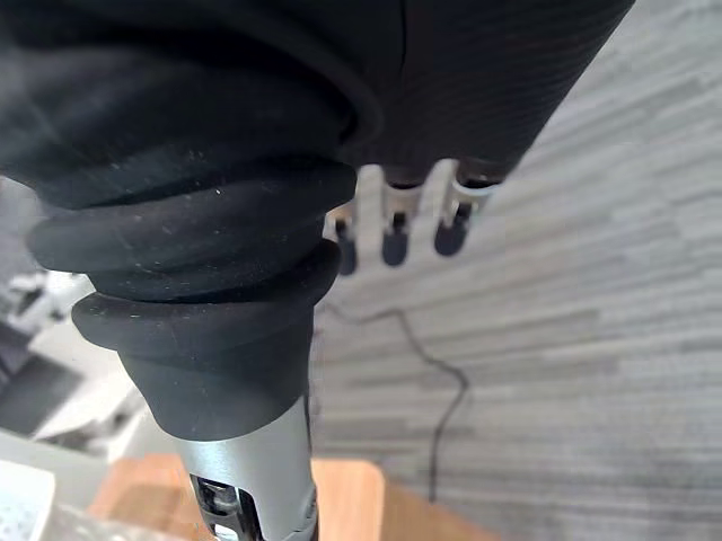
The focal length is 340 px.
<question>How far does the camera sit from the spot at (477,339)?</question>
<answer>It's roughly 698 mm from the lens.</answer>
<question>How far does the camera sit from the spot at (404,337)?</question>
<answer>It's roughly 808 mm from the lens.</answer>
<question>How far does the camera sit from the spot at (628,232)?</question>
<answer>It's roughly 634 mm from the lens.</answer>
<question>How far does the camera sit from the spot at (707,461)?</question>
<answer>It's roughly 420 mm from the lens.</answer>
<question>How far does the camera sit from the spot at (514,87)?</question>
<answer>It's roughly 68 mm from the lens.</answer>
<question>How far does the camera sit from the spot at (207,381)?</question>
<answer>It's roughly 65 mm from the lens.</answer>
